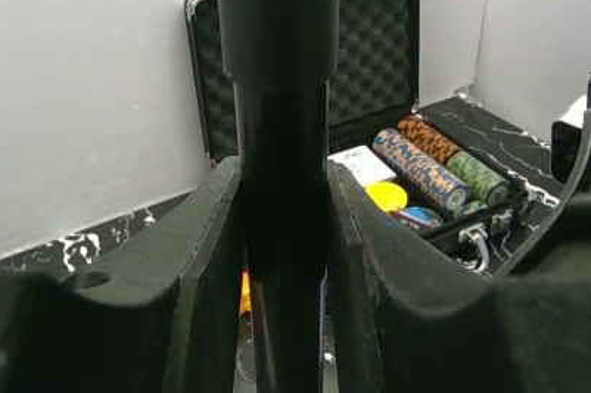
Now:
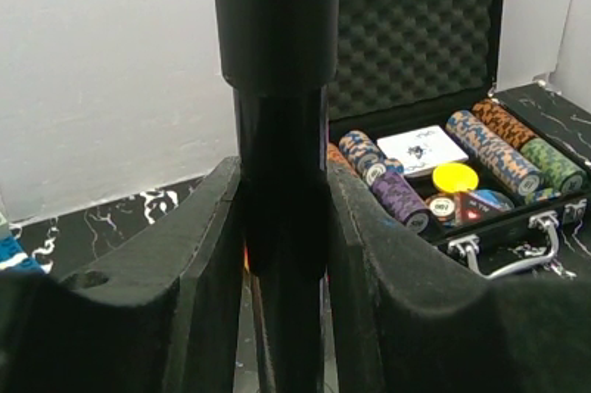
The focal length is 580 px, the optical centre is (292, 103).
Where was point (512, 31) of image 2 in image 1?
[430, 47]
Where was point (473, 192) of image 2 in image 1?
[403, 210]
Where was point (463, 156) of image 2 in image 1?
[391, 175]
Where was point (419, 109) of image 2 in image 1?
[345, 130]
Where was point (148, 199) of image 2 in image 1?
[67, 244]
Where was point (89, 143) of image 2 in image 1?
out of view
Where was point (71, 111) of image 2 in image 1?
out of view
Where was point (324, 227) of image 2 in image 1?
on the gripper
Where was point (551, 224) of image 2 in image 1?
[480, 236]
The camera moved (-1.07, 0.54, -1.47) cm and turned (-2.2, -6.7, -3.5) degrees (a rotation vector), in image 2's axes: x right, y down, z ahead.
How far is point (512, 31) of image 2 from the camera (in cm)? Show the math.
Match in image 1: (430, 47)
Lens distortion: small
Corrected for the turn = (430, 47) rotated by (2.2, 6.7, 3.5) degrees = (509, 33)
Parallax in x = 509 - 512 = -3 px, too small to triangulate
Estimated depth ≈ 82.4 cm
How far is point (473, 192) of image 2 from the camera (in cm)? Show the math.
Match in image 1: (403, 210)
Lens distortion: small
Corrected for the turn = (403, 210) rotated by (2.2, 6.7, 3.5) degrees = (468, 199)
Parallax in y = 199 - 192 = 7 px, too small to triangulate
Estimated depth ≈ 63.5 cm
